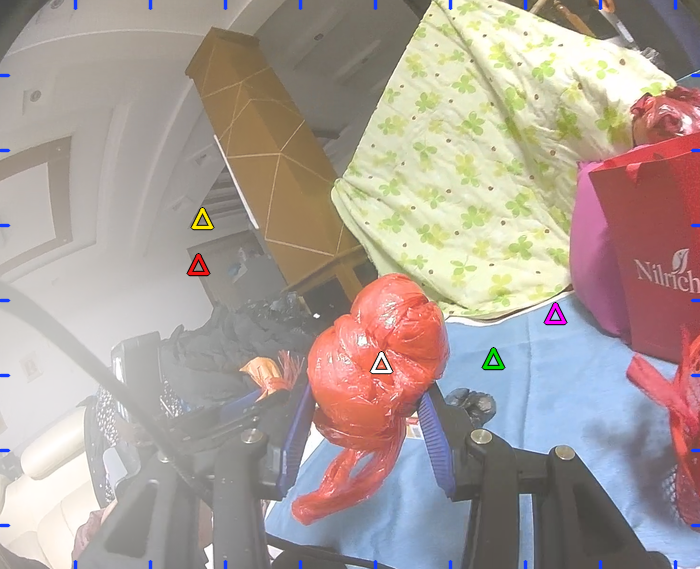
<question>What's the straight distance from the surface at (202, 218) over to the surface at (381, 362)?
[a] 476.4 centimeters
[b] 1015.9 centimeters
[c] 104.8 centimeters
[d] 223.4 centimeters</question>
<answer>[a]</answer>
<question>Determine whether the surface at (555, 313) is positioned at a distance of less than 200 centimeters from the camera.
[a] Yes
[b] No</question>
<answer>[a]</answer>
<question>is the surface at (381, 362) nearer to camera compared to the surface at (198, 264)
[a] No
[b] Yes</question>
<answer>[b]</answer>
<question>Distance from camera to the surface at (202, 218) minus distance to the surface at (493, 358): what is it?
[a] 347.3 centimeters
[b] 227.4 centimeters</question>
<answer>[a]</answer>
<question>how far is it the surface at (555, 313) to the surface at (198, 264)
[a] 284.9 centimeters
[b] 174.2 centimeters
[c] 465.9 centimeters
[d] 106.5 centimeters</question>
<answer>[c]</answer>
